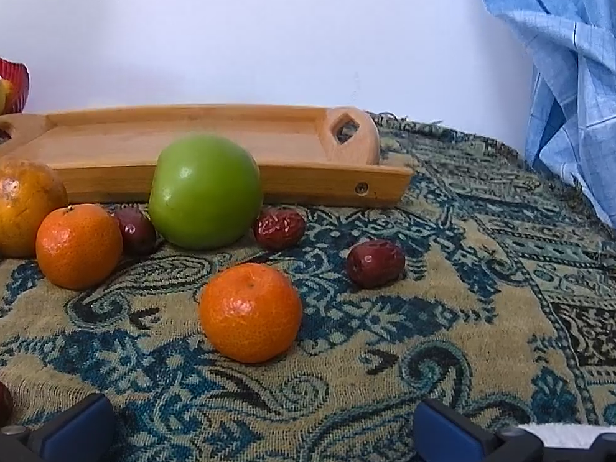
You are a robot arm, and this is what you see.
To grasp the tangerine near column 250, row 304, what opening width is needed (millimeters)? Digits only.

36

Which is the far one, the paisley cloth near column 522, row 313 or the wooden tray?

wooden tray

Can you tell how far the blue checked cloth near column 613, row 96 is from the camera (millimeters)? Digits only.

377

